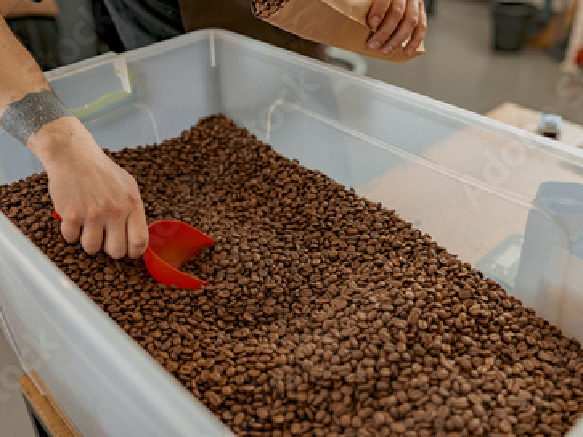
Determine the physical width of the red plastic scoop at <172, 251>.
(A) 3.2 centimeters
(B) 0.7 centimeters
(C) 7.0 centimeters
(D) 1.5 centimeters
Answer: C
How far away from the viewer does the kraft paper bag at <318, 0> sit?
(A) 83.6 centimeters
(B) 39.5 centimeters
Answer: A
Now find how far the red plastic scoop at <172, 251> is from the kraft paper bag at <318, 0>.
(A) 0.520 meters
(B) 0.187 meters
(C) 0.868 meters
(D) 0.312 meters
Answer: D
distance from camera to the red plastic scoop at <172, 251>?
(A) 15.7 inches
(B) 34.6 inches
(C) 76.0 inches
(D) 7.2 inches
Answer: B
